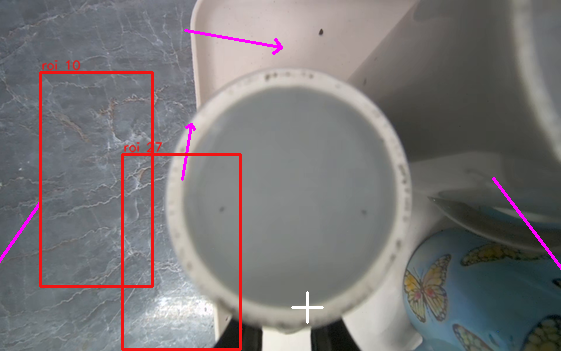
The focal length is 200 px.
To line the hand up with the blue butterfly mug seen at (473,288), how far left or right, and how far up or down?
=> right: 0.098 metres and down: 0.011 metres
